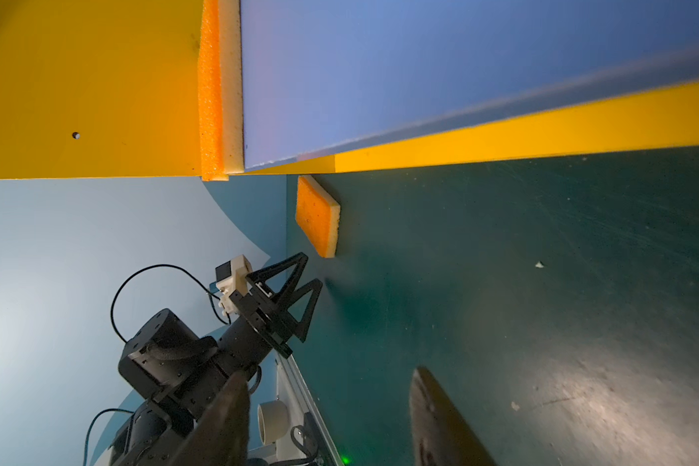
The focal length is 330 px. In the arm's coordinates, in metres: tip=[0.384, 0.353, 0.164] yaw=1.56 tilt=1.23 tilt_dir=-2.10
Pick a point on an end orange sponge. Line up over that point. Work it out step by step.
End orange sponge: at (219, 58)
Where the gripper would land: (625, 314)
Offset right in the image ≈ -0.137 m
Offset up in the image ≈ 0.137 m
Image right, in the arm's axes = (cos(yaw), sin(yaw)) = (cos(1.56), sin(1.56)) = (0.011, 1.000)
Image up, in the arm's axes = (-sin(yaw), cos(yaw)) = (-1.000, 0.011)
Move = offset right × image right + offset up × image up = -0.137 × (0.011, 1.000) + 0.137 × (-1.000, 0.011) = (-0.139, -0.135) m
New position = tip + move = (0.384, 0.353) + (-0.139, -0.135) = (0.245, 0.218) m
Length of the move = √((-0.139)² + (-0.135)²) = 0.194 m
Already lined up (within 0.02 m)? 0.194 ≥ 0.02, so no
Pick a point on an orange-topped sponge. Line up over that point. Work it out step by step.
Orange-topped sponge: at (318, 209)
Where the gripper would land: (625, 314)
Offset right in the image ≈ -0.325 m
Offset up in the image ≈ 0.039 m
Image right, in the arm's axes = (cos(yaw), sin(yaw)) = (cos(1.56), sin(1.56)) = (0.011, 1.000)
Image up, in the arm's axes = (-sin(yaw), cos(yaw)) = (-1.000, 0.011)
Move = offset right × image right + offset up × image up = -0.325 × (0.011, 1.000) + 0.039 × (-1.000, 0.011) = (-0.043, -0.325) m
New position = tip + move = (0.384, 0.353) + (-0.043, -0.325) = (0.341, 0.028) m
Length of the move = √((-0.043)² + (-0.325)²) = 0.328 m
Already lined up (within 0.02 m)? 0.328 ≥ 0.02, so no
